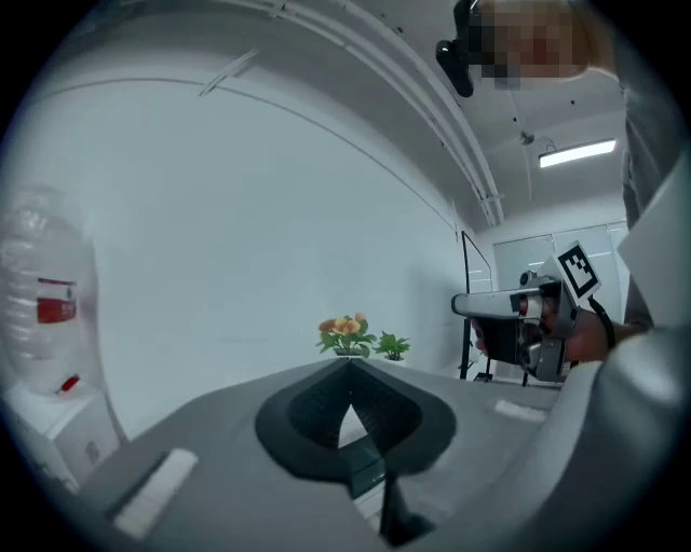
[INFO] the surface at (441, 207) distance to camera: 59.2 inches.
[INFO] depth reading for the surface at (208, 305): 15.6 inches.
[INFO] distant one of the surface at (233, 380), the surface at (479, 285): The surface at (479, 285).
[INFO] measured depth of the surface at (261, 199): 20.3 inches.
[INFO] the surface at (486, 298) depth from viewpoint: 5.7 inches.
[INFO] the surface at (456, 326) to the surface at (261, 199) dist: 73.2 inches.
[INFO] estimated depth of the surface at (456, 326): 56.1 inches.
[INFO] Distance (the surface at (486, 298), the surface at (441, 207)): 70.1 inches.
